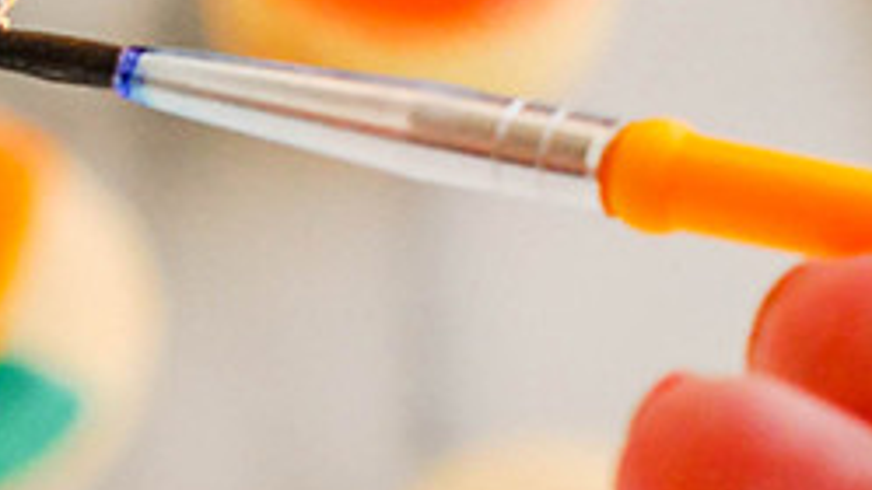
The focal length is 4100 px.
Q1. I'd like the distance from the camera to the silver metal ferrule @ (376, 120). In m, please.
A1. The silver metal ferrule @ (376, 120) sits about 0.265 m away.

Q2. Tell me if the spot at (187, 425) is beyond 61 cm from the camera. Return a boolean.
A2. False

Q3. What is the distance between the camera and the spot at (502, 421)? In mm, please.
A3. That's 382 mm.

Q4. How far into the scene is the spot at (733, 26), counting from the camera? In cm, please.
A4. I'd estimate 39.3 cm.

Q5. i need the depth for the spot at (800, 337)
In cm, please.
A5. Estimated at 32.8 cm.

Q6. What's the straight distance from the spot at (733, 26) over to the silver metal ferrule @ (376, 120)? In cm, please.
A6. Estimated: 13.7 cm.

